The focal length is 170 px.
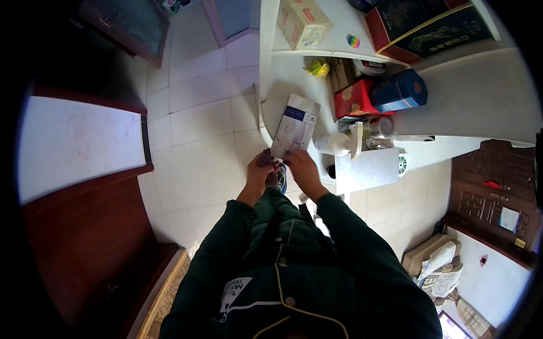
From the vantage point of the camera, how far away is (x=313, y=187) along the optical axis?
1.437 ft

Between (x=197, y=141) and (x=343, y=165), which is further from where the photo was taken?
(x=197, y=141)

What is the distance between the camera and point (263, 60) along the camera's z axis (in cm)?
51.4

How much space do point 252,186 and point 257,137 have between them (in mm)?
1030

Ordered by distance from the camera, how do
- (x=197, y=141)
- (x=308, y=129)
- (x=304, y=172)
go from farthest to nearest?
1. (x=197, y=141)
2. (x=308, y=129)
3. (x=304, y=172)

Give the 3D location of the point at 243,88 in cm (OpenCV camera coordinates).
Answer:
(-35.0, -72.3, 132.7)

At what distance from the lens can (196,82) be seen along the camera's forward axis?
4.082 feet

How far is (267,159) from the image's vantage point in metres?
0.468

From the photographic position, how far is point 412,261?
180.6 cm

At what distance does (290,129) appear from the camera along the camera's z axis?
0.495 meters

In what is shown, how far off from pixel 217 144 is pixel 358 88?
1235 millimetres

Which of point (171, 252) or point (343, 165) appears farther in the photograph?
point (171, 252)

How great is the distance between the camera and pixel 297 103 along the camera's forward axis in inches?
19.15

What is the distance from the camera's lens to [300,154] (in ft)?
1.501

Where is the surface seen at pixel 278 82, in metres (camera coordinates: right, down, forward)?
(-0.019, -0.309, 0.538)

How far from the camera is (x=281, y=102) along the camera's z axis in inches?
21.75

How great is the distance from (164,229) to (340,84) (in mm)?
1793

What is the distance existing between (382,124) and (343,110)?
5.54 inches

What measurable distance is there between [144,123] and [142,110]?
161mm

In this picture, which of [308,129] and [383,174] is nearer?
[308,129]

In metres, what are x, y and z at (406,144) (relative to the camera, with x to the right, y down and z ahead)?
(0.581, -0.138, 0.675)

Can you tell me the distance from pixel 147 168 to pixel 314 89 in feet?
4.992

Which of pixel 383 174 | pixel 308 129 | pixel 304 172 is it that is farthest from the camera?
pixel 383 174
